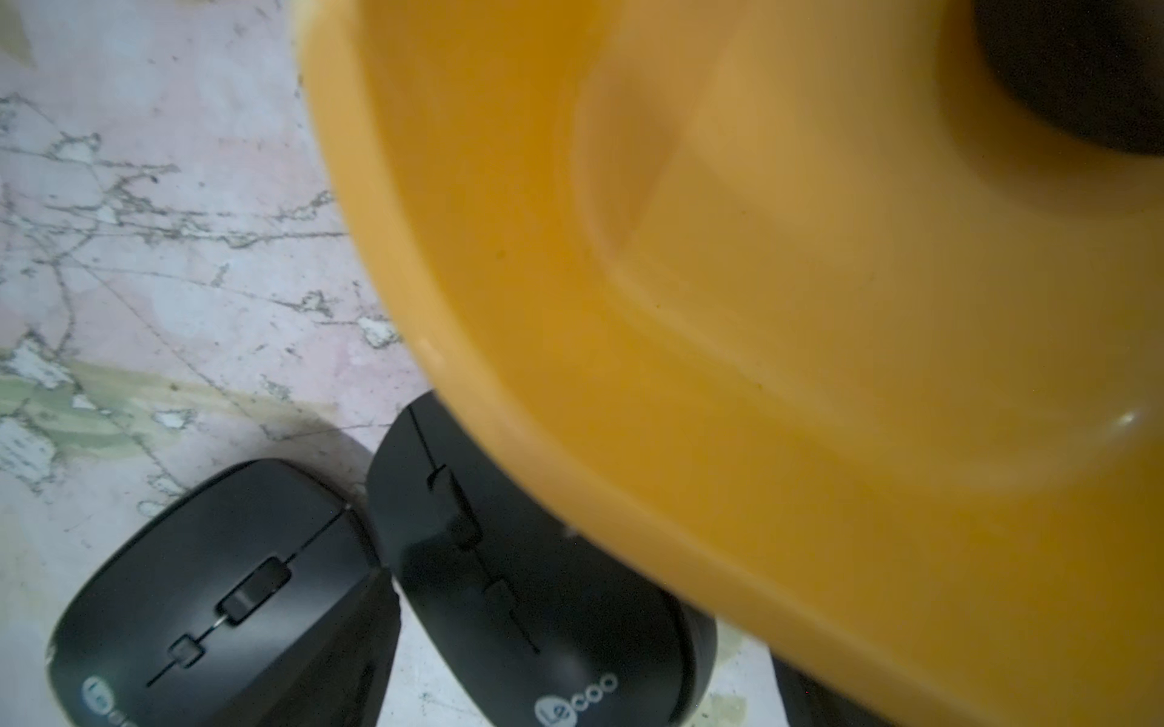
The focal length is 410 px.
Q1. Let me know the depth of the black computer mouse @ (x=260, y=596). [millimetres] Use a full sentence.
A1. The z-distance from the camera to the black computer mouse @ (x=260, y=596) is 98 millimeters.

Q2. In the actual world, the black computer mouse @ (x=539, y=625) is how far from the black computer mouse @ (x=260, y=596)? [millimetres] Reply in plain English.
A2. Straight-line distance, the black computer mouse @ (x=539, y=625) to the black computer mouse @ (x=260, y=596): 70 millimeters.

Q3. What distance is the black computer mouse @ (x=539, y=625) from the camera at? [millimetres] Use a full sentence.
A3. The black computer mouse @ (x=539, y=625) lies at roughly 85 millimeters from the camera.

